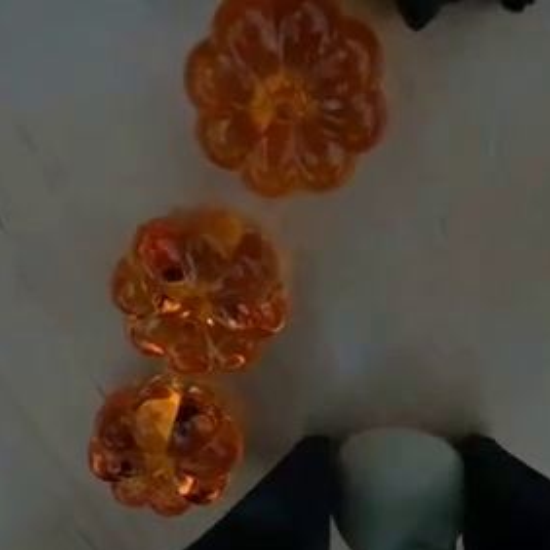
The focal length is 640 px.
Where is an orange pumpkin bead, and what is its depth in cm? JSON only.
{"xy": [164, 441], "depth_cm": 9.3}
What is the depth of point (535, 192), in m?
0.083
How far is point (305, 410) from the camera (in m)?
0.100
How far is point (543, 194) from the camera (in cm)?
8.3
